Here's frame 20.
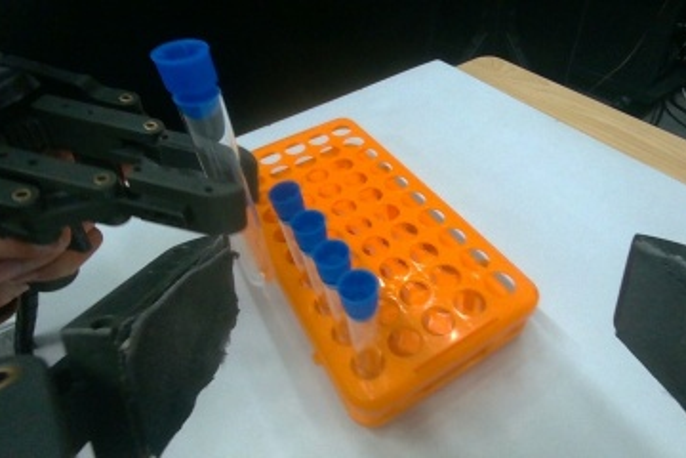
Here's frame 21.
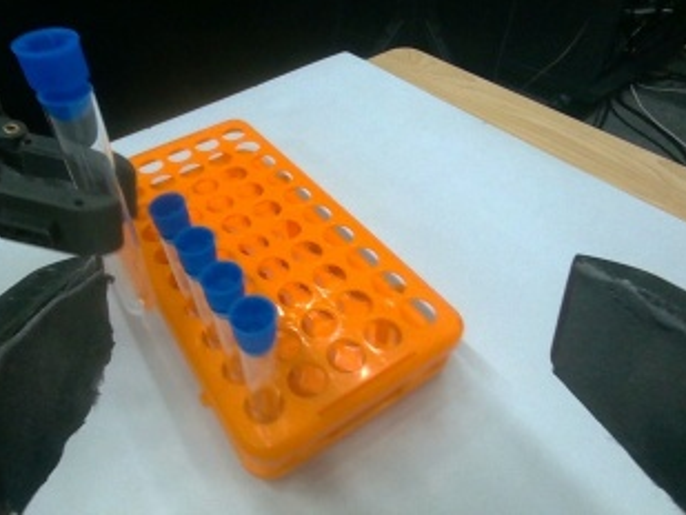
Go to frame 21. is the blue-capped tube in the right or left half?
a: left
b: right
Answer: a
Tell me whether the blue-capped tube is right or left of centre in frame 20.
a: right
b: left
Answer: b
